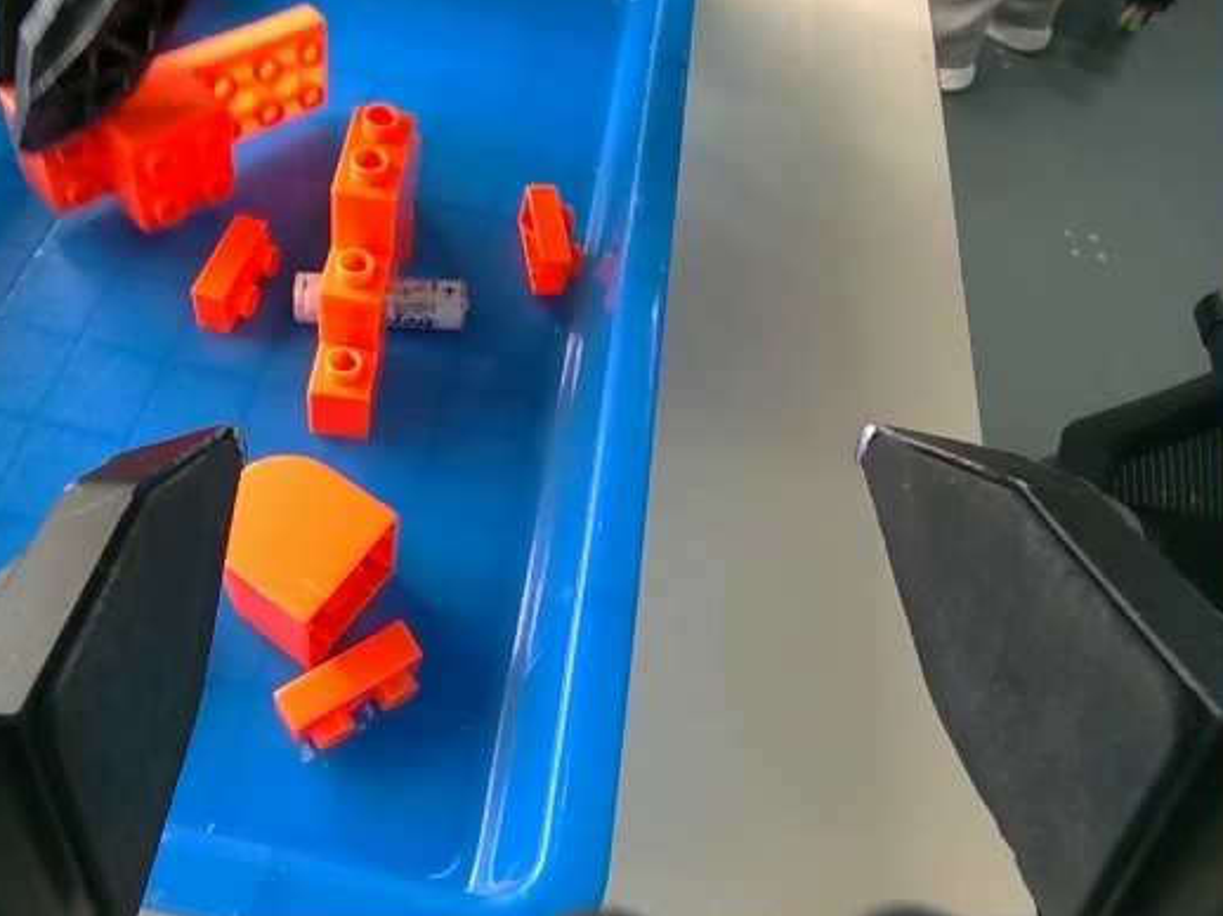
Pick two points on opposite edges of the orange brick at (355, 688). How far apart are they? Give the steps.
Actual size ~ 2.8 cm
Endpoints: (289, 726), (418, 653)
Size in the image = sqrt((418 - 289)**2 + (726 - 653)**2) = 148 px
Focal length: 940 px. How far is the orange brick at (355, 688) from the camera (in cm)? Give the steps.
Depth = focal length * actual size / size in the image = 940 * 2.8 / 148 = 17.8 cm
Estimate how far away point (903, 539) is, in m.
0.096
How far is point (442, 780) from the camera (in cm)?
18.4
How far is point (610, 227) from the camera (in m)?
0.238
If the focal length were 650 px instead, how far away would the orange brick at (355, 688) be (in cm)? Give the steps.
Depth = focal length * actual size / size in the image = 650 * 2.8 / 148 = 12.3 cm
